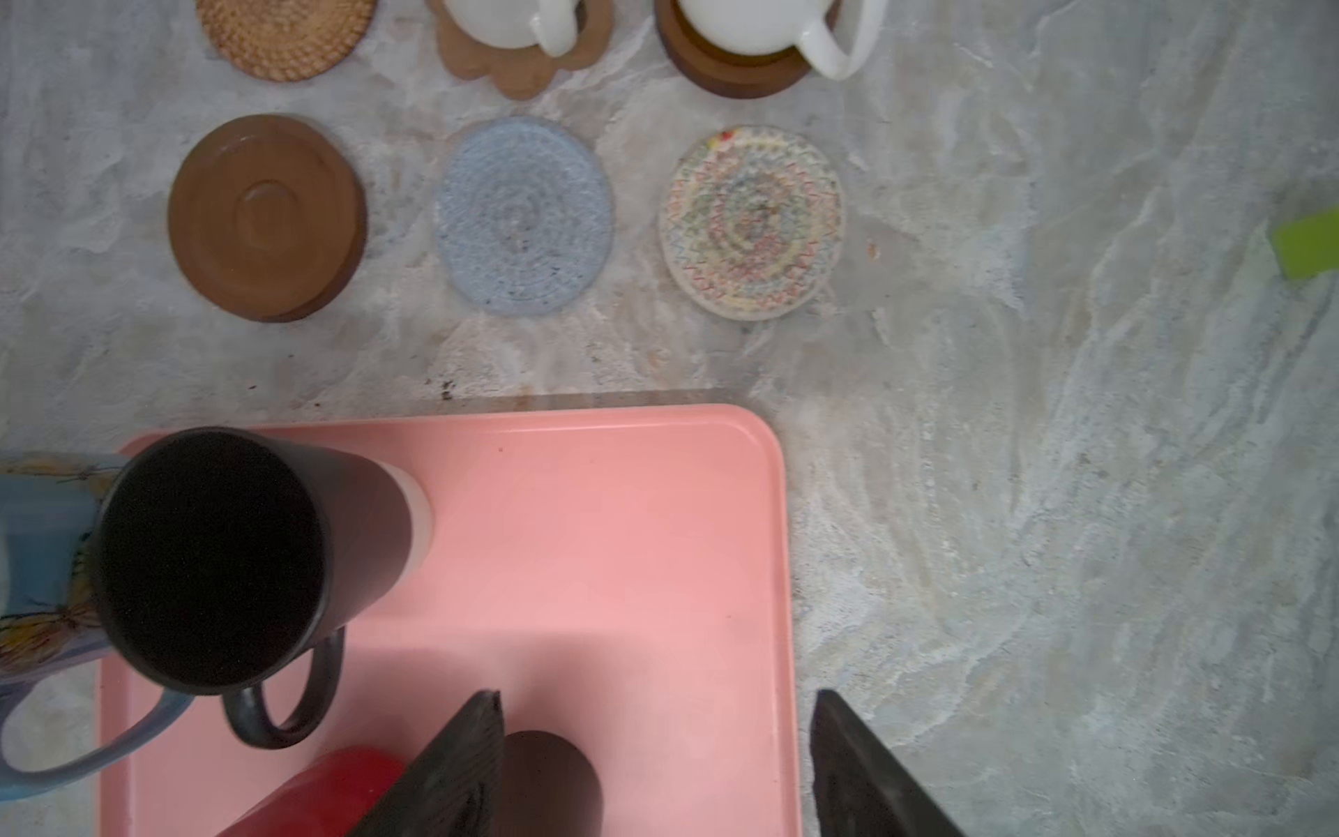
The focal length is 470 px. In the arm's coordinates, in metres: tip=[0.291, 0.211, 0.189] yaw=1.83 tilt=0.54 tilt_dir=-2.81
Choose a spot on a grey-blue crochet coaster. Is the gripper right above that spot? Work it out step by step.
Grey-blue crochet coaster: pixel (523, 199)
Going straight down, the gripper lands at: (654, 569)
Offset right in the image ~ -0.076 m
Offset up in the image ~ 0.200 m
Image right, in the arm's axes = (cos(yaw), sin(yaw)) = (cos(1.83), sin(1.83)) = (-0.256, 0.967)
Image up, in the arm's axes = (-sin(yaw), cos(yaw)) = (-0.967, -0.256)
Move = offset right * image right + offset up * image up = -0.076 * (-0.256, 0.967) + 0.200 * (-0.967, -0.256) = (-0.174, -0.125) m
New position = tip + move = (0.291, 0.211) + (-0.174, -0.125) = (0.117, 0.086) m
Distance to move = sqrt((-0.174)**2 + (-0.125)**2) = 0.214 m
Lined up (within 0.02 m)? 0.214 >= 0.02, so no
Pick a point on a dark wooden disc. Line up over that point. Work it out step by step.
Dark wooden disc: pixel (267, 207)
Going straight down, the gripper lands at: (654, 569)
Offset right in the image ~ -0.224 m
Offset up in the image ~ 0.196 m
Image right, in the arm's axes = (cos(yaw), sin(yaw)) = (cos(1.83), sin(1.83)) = (-0.256, 0.967)
Image up, in the arm's axes = (-sin(yaw), cos(yaw)) = (-0.967, -0.256)
Move = offset right * image right + offset up * image up = -0.224 * (-0.256, 0.967) + 0.196 * (-0.967, -0.256) = (-0.132, -0.267) m
New position = tip + move = (0.291, 0.211) + (-0.132, -0.267) = (0.159, -0.056) m
Distance to move = sqrt((-0.132)**2 + (-0.267)**2) = 0.298 m
Lined up to begin with (within 0.02 m)? 0.298 >= 0.02, so no
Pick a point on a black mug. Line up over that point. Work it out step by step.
Black mug: pixel (234, 503)
Going straight down, the gripper lands at: (654, 569)
Offset right in the image ~ -0.190 m
Offset up in the image ~ 0.037 m
Image right, in the arm's axes = (cos(yaw), sin(yaw)) = (cos(1.83), sin(1.83)) = (-0.256, 0.967)
Image up, in the arm's axes = (-sin(yaw), cos(yaw)) = (-0.967, -0.256)
Move = offset right * image right + offset up * image up = -0.190 * (-0.256, 0.967) + 0.037 * (-0.967, -0.256) = (0.013, -0.193) m
New position = tip + move = (0.291, 0.211) + (0.013, -0.193) = (0.304, 0.018) m
Distance to move = sqrt(0.013**2 + (-0.193)**2) = 0.193 m
Lined up to begin with (within 0.02 m)? 0.193 >= 0.02, so no
